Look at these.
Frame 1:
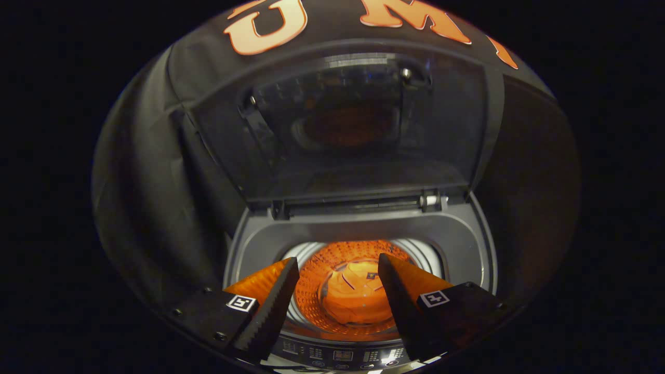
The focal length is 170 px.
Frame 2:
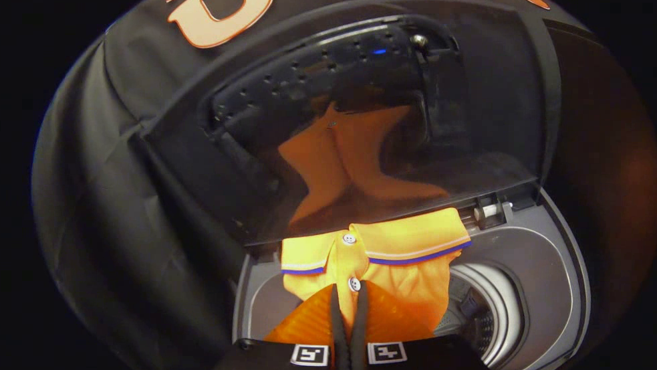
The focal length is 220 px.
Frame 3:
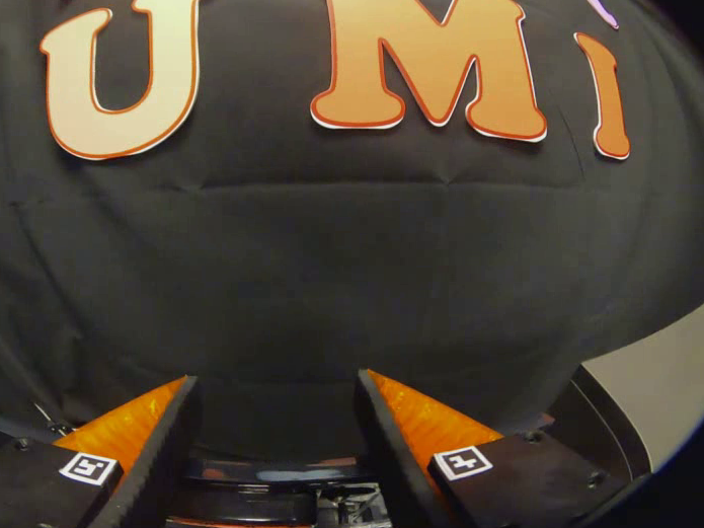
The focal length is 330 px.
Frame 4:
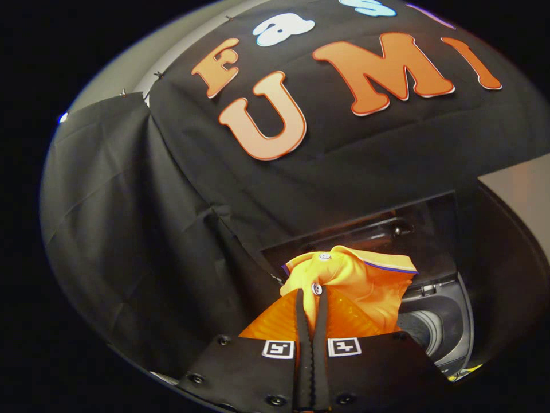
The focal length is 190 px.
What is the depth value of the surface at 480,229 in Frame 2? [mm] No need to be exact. I'd say 167 mm.
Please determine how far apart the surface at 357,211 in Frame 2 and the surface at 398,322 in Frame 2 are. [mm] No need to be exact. About 131 mm, straight-line.
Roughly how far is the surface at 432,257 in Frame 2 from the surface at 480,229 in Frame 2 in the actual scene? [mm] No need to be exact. Best guess: 81 mm.
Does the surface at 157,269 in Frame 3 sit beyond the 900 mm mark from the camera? no
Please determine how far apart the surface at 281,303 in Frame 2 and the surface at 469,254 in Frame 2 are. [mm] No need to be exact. Roughly 239 mm.
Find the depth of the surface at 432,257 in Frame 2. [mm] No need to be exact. It's about 132 mm away.
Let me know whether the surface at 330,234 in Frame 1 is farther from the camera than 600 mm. no
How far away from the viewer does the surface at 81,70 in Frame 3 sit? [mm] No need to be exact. Roughly 293 mm from the viewpoint.
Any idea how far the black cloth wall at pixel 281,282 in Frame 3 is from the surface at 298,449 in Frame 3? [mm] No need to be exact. I get 518 mm.
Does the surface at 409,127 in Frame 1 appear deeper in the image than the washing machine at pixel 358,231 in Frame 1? no
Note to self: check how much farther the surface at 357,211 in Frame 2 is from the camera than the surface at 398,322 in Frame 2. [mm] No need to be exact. About 122 mm.
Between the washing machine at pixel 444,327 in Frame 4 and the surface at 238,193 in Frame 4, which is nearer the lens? Should be the washing machine at pixel 444,327 in Frame 4.
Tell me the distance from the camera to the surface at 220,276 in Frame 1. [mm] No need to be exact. I'd say 480 mm.
